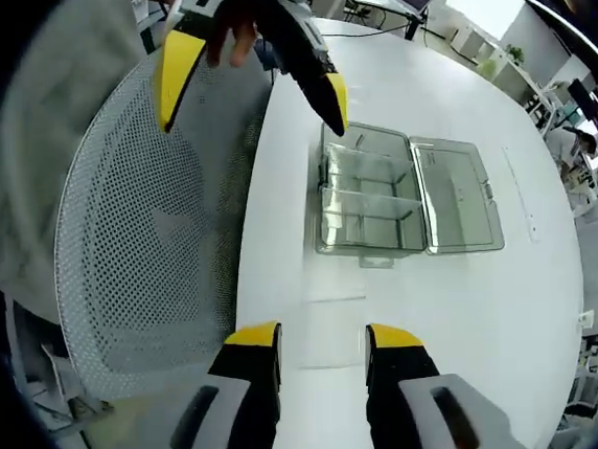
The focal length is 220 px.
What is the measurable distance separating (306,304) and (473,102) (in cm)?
71.0

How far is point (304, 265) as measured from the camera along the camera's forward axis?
0.237 m

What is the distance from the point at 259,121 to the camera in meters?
0.323

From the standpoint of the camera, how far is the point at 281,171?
0.903ft

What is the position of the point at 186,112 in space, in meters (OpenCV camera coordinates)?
(-0.129, -0.125, 0.202)

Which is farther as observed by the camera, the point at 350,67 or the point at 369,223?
the point at 350,67

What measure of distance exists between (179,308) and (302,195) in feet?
0.616

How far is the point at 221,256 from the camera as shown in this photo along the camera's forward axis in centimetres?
24.5

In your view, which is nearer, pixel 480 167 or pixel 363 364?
pixel 363 364

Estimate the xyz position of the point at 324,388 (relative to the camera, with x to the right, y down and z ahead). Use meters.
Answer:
(0.024, 0.179, 0.191)

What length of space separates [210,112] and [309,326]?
27.7cm

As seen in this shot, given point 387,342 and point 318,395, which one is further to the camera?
point 318,395

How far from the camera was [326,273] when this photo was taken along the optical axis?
0.236 meters

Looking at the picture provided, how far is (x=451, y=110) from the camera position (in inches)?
14.91

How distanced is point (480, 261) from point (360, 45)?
594mm

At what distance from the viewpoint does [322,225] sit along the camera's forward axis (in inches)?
8.05

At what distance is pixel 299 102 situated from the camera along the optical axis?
324 millimetres
